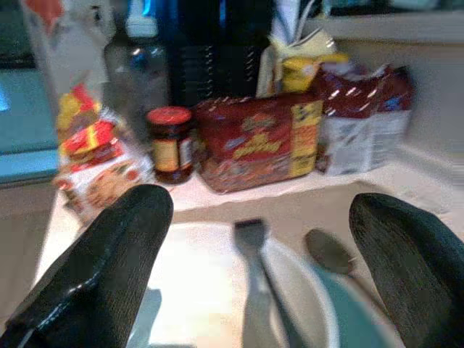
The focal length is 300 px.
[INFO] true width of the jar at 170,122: 0.058 m
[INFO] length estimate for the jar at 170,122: 0.119 m
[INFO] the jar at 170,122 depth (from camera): 0.426 m
